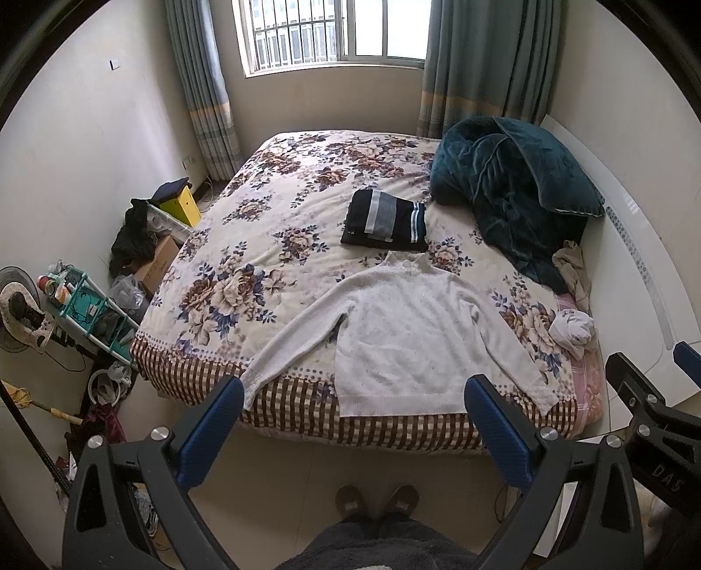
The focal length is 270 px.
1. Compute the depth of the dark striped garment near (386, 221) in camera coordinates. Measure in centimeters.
77.7 centimeters
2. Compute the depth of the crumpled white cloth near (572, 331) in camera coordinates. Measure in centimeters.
56.3 centimeters
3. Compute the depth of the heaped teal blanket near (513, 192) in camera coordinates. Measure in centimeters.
78.2 centimeters
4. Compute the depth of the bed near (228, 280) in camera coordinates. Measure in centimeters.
75.9 centimeters
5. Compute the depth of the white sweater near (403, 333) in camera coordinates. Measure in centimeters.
63.1 centimeters
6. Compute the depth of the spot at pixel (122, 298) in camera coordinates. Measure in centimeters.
101.2 centimeters
